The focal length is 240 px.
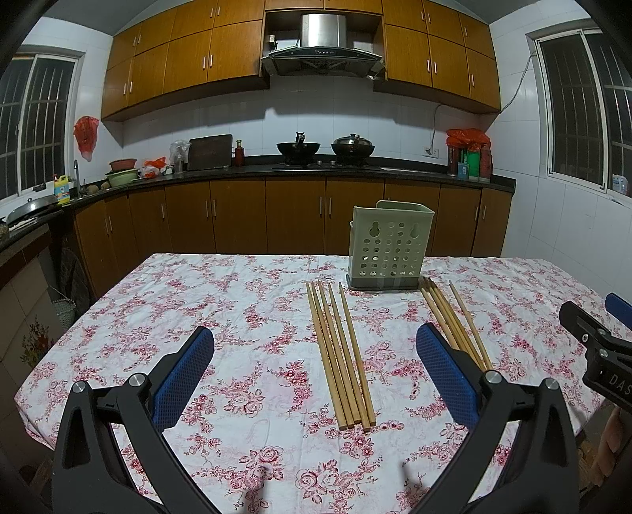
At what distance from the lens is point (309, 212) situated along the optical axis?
155.0 cm

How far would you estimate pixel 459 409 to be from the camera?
63mm

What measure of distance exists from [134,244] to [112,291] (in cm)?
162.7

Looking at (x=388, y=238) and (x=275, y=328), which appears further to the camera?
(x=388, y=238)

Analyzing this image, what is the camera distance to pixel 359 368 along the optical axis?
0.815 feet

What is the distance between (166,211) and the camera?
151.2 cm

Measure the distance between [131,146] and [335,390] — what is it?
2793mm

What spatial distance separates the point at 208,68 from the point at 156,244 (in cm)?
143.0

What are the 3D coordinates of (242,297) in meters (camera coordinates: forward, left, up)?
(0.384, 0.120, -0.067)

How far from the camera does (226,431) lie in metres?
0.17

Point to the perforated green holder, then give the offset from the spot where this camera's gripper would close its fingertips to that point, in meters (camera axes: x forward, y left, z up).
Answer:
(389, 248), offset (0.256, -0.122, 0.048)

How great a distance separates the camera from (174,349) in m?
0.26

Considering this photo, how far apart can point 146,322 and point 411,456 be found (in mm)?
379

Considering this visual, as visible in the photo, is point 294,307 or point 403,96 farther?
point 403,96

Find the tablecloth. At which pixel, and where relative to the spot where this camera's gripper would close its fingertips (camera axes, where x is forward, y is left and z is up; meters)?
[236, 285], offset (0.286, 0.139, -0.016)

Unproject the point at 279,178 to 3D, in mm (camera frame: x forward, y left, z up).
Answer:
(1463, 222, 492)

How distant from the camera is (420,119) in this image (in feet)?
5.92

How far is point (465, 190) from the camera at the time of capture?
148.6 centimetres

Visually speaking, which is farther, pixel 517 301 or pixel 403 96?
pixel 403 96
